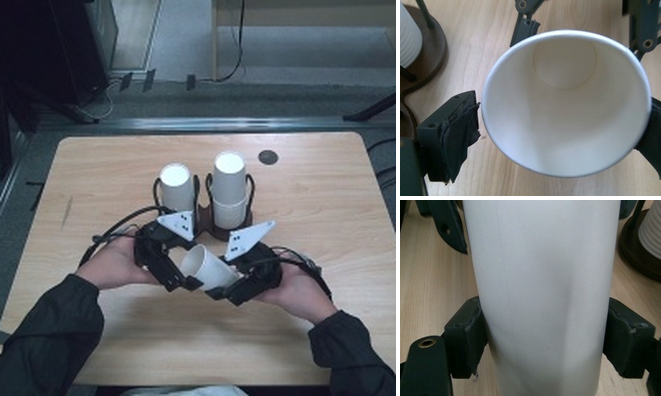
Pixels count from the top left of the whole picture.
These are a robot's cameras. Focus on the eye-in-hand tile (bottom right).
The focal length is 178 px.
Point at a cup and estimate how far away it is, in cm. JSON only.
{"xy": [545, 293], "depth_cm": 5.9}
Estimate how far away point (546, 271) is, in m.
0.056
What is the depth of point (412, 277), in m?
0.219
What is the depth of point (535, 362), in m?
0.071
